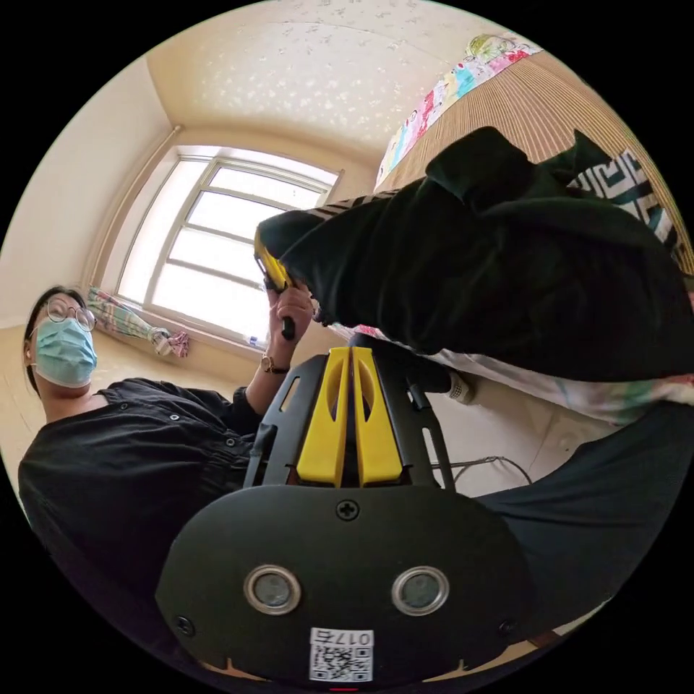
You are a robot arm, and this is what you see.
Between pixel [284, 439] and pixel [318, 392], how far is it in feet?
about 0.1 feet
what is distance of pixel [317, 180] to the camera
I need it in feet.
about 5.1 feet
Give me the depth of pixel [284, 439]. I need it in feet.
about 0.2 feet
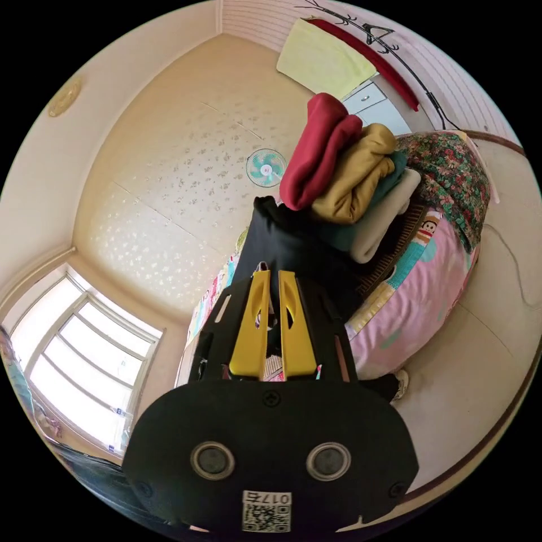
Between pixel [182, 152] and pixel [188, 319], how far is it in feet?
about 7.3 feet
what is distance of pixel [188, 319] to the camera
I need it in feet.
about 7.2 feet
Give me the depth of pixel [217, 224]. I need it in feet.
about 5.6 feet
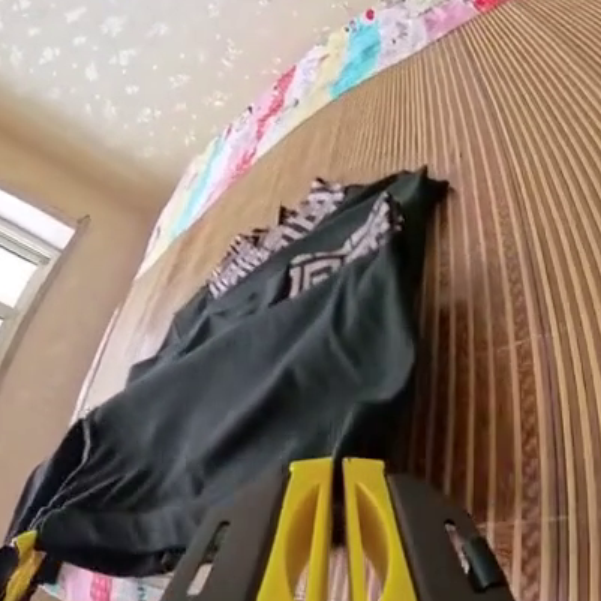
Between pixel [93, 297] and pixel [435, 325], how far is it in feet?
about 5.9 feet
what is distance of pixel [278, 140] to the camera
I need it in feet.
about 3.1 feet
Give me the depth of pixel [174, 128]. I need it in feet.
about 5.9 feet
